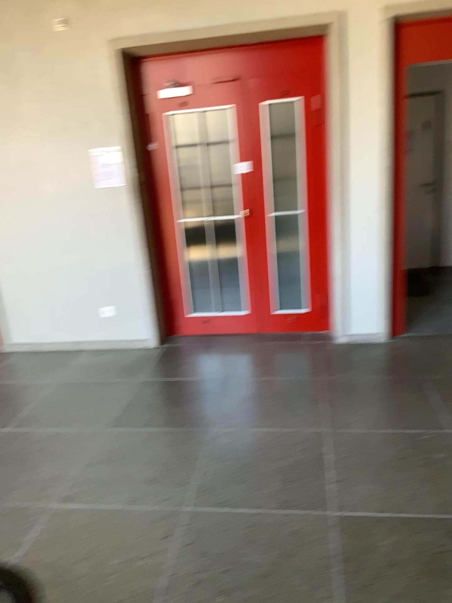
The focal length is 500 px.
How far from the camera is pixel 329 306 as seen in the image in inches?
163

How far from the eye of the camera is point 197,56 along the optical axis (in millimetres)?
3889

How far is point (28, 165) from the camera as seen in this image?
4.10 metres

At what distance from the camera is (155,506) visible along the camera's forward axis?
7.86 ft

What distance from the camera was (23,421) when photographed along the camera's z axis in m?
3.32

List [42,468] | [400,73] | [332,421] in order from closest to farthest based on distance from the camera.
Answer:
[42,468] < [332,421] < [400,73]

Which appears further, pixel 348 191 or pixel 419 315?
pixel 419 315

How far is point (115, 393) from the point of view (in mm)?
3627

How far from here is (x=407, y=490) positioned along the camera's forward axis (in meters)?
2.37

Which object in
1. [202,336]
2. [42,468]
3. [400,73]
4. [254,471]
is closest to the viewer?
[254,471]

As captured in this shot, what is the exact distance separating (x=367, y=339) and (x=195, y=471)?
2.10 m

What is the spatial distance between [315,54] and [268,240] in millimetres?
1477

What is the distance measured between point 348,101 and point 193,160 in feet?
4.30

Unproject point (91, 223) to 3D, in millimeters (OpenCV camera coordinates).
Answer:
(-1113, -594, 4172)

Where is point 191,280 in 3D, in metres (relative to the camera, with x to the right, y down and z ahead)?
(-0.31, -0.13, 4.47)

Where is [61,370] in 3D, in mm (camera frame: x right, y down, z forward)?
(-1357, 621, 4137)

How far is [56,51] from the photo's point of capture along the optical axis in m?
3.82

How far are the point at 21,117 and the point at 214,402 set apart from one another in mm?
2718

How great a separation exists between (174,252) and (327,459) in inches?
92.4

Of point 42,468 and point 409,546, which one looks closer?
point 409,546

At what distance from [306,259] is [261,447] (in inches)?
74.6

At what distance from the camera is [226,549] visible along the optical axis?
6.91 feet

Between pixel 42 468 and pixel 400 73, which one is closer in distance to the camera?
pixel 42 468
